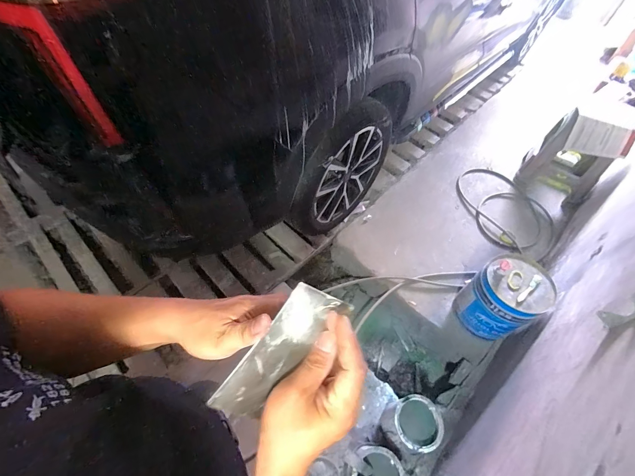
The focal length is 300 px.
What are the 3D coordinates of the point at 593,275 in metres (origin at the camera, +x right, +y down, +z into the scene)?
(0.996, 0.134, 1.086)

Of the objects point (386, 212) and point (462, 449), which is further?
point (386, 212)

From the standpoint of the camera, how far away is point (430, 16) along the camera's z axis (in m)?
1.220

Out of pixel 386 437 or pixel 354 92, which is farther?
pixel 386 437

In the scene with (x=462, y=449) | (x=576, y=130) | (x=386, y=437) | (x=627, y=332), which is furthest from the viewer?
(x=576, y=130)

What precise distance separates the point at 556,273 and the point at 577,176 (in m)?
0.946

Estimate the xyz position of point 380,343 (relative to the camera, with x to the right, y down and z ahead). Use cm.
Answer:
(32.7, 55.4, 157.4)

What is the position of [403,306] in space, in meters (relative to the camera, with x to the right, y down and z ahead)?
(0.444, 0.357, 1.560)

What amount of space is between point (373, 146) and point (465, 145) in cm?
120.6

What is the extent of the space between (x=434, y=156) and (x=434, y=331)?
49.09 inches

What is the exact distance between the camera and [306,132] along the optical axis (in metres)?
0.976

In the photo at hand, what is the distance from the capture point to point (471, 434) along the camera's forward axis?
1.030m

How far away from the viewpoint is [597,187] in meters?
1.935

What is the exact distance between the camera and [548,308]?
1.150m

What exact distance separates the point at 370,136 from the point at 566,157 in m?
1.697

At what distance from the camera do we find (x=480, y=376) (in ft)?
4.250

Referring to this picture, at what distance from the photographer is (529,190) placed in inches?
79.82

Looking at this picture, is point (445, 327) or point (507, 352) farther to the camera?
point (445, 327)

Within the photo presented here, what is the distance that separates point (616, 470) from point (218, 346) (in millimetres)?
689

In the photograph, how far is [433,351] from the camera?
1.576m

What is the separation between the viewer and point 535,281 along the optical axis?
1.229m

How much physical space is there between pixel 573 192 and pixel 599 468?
1.972m

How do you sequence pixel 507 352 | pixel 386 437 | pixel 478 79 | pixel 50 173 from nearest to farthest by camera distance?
pixel 50 173
pixel 386 437
pixel 507 352
pixel 478 79
